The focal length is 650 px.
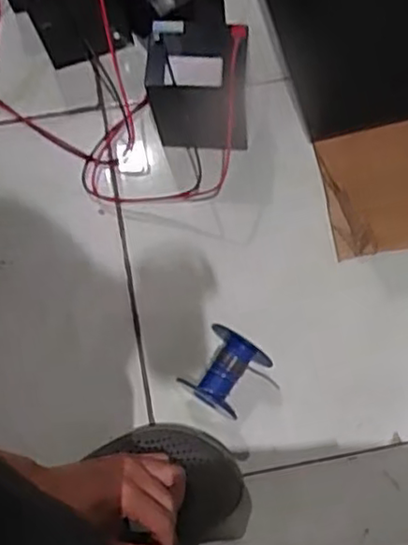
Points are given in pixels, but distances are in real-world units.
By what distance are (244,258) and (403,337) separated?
0.174m

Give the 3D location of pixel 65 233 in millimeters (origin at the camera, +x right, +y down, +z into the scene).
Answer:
(-133, -34, 665)

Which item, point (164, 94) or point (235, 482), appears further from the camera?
point (164, 94)

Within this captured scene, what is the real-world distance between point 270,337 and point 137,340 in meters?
0.128

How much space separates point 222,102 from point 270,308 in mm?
193

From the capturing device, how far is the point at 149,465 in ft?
1.659

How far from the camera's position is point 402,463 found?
21.99 inches

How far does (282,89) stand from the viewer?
2.284ft

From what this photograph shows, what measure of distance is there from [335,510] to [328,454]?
0.167 ft

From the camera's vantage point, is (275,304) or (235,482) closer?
(235,482)

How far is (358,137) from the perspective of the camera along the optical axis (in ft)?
2.216

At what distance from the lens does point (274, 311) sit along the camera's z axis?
24.49 inches

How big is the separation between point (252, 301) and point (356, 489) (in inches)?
8.01

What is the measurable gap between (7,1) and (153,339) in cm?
38.3

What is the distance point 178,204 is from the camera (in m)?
0.666

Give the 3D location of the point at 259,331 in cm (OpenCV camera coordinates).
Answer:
(5.4, 5.7, 61.4)

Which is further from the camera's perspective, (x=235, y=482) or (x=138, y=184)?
(x=138, y=184)

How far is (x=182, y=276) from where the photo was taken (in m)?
0.647

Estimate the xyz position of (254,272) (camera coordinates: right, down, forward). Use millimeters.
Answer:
(51, 3, 640)

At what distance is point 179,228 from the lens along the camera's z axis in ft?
2.179

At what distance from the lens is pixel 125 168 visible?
2.227 feet
